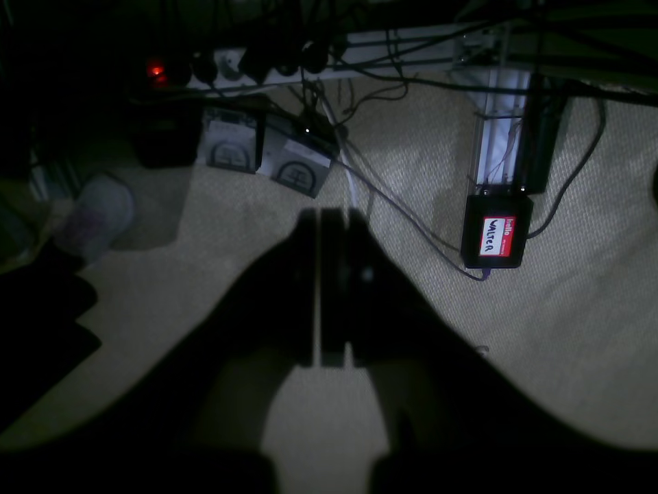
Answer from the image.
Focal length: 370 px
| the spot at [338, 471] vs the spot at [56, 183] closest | the spot at [56, 183] |
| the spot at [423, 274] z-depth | 0.688 meters |
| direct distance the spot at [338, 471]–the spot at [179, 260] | 0.606 meters |
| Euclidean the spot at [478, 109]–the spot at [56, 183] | 0.715 meters |
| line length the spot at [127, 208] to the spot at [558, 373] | 0.887 meters |
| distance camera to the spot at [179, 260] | 0.750 meters |
